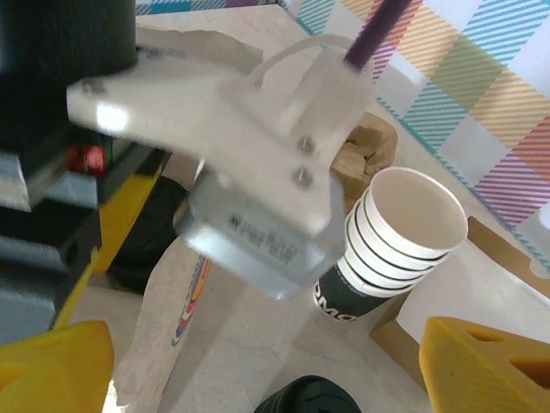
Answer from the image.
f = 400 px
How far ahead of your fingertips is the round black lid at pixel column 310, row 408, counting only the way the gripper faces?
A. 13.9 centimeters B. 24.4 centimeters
A
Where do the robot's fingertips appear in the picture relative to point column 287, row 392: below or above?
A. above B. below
A
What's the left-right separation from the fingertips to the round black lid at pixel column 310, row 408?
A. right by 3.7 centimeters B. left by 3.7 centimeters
A
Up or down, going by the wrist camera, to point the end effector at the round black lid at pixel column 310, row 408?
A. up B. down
B
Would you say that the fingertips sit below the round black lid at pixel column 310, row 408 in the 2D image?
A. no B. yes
A
